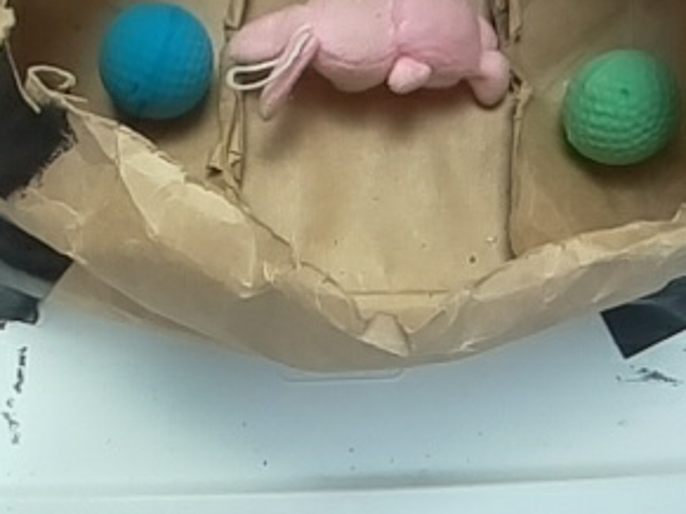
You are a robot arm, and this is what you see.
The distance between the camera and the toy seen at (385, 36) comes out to 27.9 centimetres.
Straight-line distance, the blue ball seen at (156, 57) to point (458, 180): 11.9 centimetres.
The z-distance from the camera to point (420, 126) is 30.7 centimetres.
